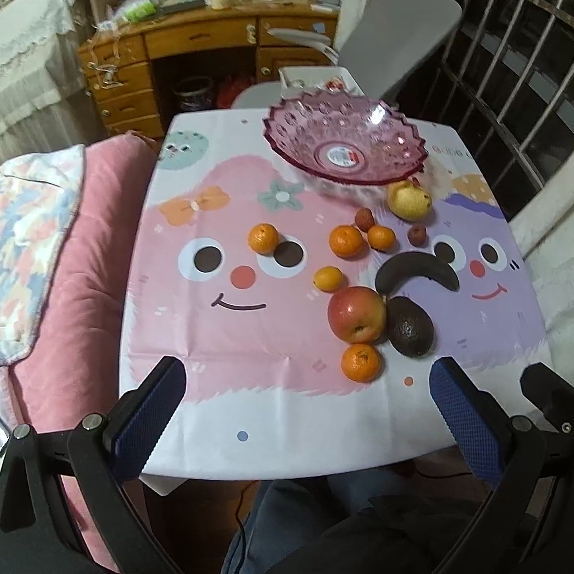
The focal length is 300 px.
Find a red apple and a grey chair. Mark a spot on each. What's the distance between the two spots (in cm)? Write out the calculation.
Red apple: at (357, 314), depth ≈ 31.5 cm
Grey chair: at (402, 34), depth ≈ 55.7 cm
Difference across the image ≈ 72.1 cm
Depth difference = 55.7 − 31.5 = 24.2 cm
Total distance = √(difference across the image² + depth difference²) = √(72.1² + 24.2²) = 76.1 cm
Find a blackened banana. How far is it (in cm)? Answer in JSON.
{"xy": [417, 271], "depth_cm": 39.1}
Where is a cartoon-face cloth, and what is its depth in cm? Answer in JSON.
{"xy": [230, 306], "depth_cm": 36.2}
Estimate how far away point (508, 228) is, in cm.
47.5
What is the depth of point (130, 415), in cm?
7.1
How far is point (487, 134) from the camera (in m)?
0.618
